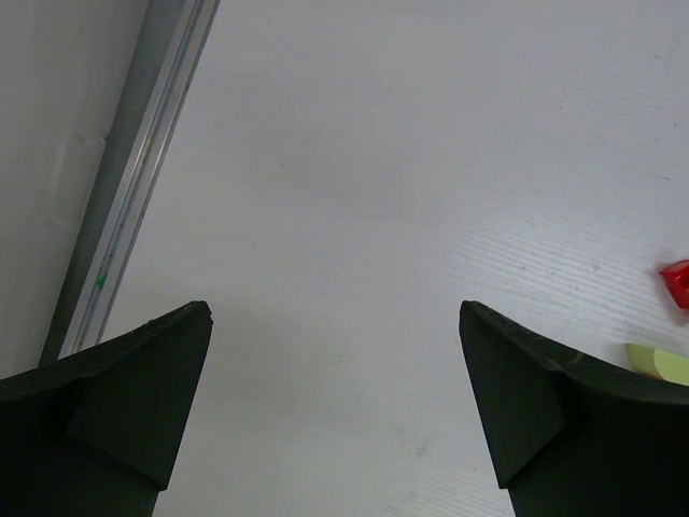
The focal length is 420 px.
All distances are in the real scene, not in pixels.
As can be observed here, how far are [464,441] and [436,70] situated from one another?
0.299 meters

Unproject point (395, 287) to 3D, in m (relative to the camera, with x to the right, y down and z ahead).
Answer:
(0.038, 0.018, 0.338)

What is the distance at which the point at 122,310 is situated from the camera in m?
0.356

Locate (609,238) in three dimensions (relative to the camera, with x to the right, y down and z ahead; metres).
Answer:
(0.205, -0.020, 0.327)

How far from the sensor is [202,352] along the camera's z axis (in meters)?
0.146

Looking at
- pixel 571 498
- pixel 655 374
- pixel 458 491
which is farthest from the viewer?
pixel 458 491

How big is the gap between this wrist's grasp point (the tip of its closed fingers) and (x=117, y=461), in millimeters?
78

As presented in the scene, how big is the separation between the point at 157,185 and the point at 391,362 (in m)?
0.248

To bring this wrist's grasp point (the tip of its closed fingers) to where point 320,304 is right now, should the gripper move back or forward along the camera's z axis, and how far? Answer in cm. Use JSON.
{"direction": "forward", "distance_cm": 19.2}

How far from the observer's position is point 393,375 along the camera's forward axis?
1.093 ft

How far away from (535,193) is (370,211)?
0.433 ft

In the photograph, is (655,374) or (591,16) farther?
(591,16)

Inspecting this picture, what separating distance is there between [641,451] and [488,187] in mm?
302

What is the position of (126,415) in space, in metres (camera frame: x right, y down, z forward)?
(-0.051, 0.035, 0.096)

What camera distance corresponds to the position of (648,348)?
301 millimetres

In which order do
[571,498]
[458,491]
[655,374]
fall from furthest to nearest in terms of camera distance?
[458,491] → [655,374] → [571,498]

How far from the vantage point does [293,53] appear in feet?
1.181

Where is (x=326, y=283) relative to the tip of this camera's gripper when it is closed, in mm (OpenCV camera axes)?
(-11, -1, 193)

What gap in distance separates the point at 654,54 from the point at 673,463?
397 millimetres

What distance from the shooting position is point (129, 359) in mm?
98

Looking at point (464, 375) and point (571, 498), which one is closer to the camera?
point (571, 498)

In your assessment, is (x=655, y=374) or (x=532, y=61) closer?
(x=655, y=374)

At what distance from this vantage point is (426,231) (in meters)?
0.339

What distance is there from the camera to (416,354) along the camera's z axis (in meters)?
0.333

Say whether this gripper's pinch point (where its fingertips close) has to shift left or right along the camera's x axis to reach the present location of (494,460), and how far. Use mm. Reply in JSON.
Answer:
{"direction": "right", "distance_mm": 47}

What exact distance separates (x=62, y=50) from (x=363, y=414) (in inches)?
15.19

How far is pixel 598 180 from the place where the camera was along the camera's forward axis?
1.086ft
